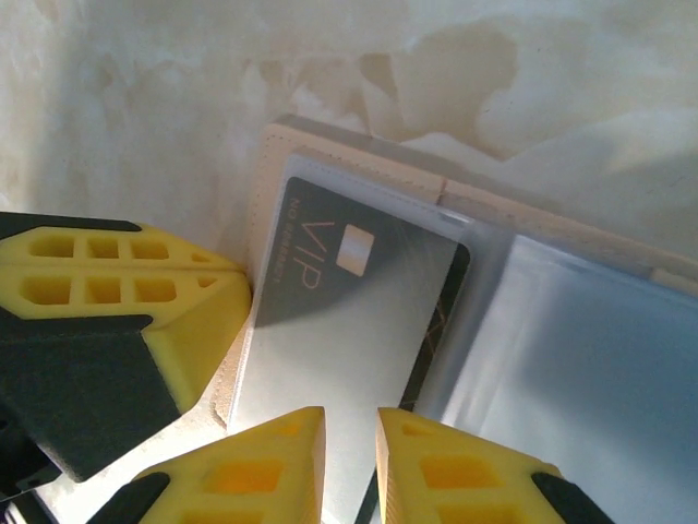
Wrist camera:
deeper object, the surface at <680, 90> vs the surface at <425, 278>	surface at <425, 278>
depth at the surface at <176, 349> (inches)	4.2
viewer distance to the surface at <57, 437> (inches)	4.1
